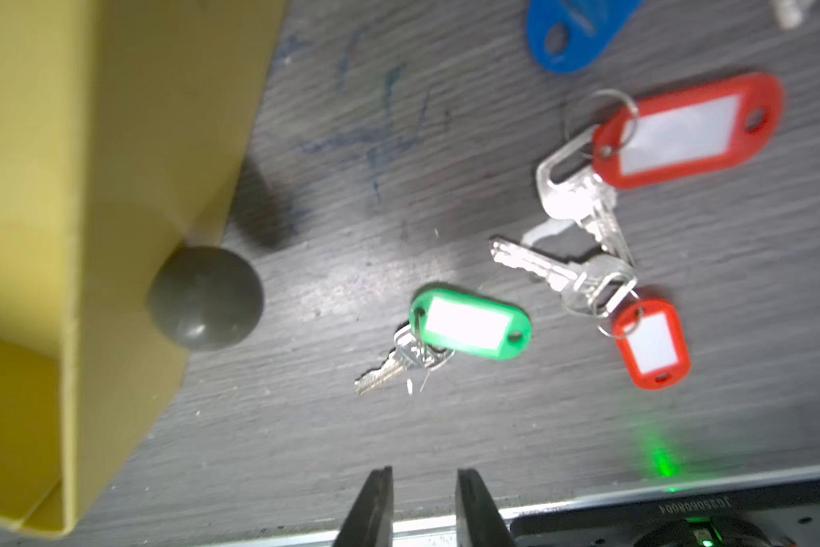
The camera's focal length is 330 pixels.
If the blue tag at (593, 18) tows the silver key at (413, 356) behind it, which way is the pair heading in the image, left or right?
right
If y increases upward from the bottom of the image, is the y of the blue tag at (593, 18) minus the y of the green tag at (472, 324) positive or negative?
positive
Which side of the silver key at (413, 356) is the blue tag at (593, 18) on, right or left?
right
